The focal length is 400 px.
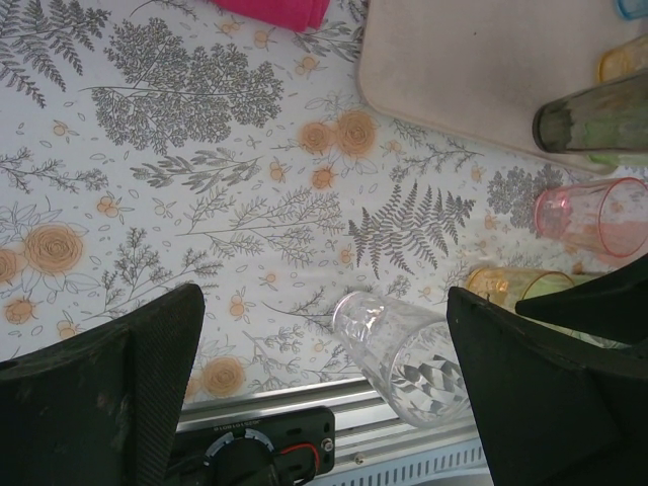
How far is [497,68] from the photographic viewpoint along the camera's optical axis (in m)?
0.43

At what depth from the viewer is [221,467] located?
0.35 metres

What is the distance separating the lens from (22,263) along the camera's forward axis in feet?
1.01

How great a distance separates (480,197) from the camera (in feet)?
1.48

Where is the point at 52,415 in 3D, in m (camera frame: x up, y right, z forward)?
(-0.030, -0.047, 0.068)

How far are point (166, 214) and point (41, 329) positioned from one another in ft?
0.45

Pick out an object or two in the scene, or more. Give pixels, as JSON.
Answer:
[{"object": "pink glass", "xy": [597, 218]}, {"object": "clear glass", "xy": [404, 360]}]

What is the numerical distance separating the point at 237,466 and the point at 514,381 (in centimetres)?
31.5

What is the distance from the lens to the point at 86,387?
0.08 meters

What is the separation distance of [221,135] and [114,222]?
0.380 feet

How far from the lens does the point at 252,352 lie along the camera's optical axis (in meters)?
0.38

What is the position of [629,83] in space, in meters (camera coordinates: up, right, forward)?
(0.146, 0.281, 0.358)

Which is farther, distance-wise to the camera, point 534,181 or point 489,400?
point 534,181

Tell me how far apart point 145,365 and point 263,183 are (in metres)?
0.28

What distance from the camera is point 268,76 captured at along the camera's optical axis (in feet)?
1.17

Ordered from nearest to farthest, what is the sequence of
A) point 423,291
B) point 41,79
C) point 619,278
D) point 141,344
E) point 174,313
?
point 141,344
point 174,313
point 619,278
point 41,79
point 423,291

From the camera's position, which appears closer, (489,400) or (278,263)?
(489,400)

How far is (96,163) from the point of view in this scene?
1.043 ft
